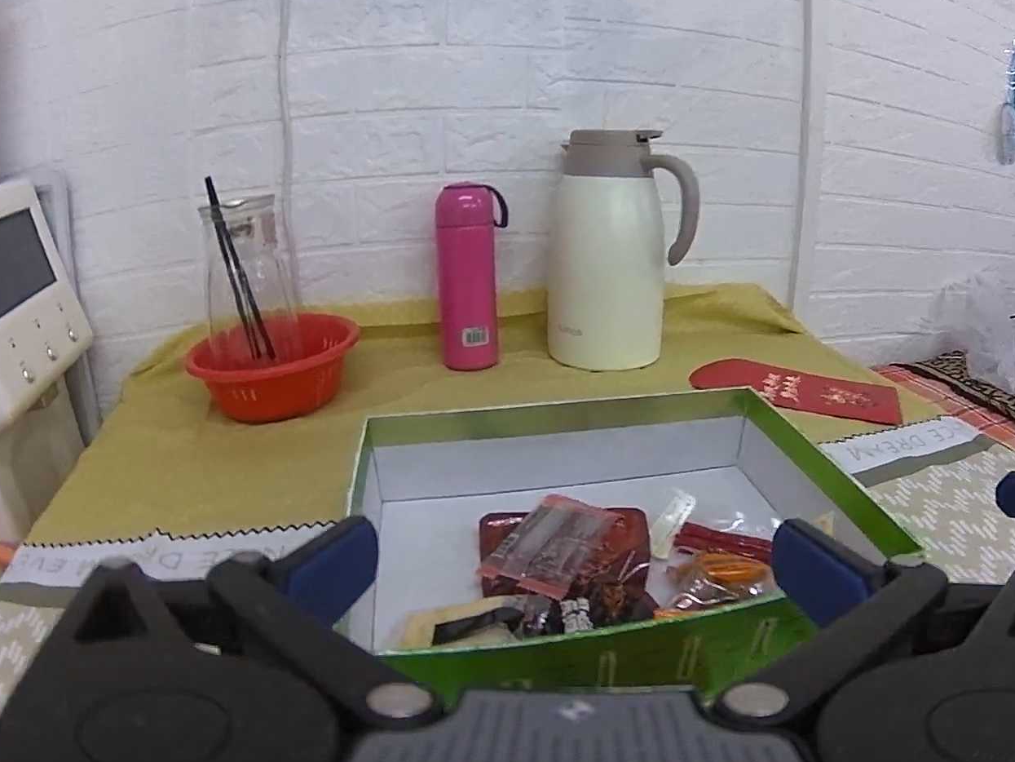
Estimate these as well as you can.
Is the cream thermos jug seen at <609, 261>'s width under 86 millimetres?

no

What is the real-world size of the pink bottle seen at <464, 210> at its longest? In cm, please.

I'd put the pink bottle seen at <464, 210> at 20.0 centimetres.

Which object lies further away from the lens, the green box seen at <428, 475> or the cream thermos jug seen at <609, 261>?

That would be the cream thermos jug.

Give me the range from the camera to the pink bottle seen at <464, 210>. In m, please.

0.603 metres from the camera.

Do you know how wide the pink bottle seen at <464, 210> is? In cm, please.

I'd put it at 6.1 centimetres.

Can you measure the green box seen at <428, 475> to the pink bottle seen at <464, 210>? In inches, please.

I get 12.2 inches.

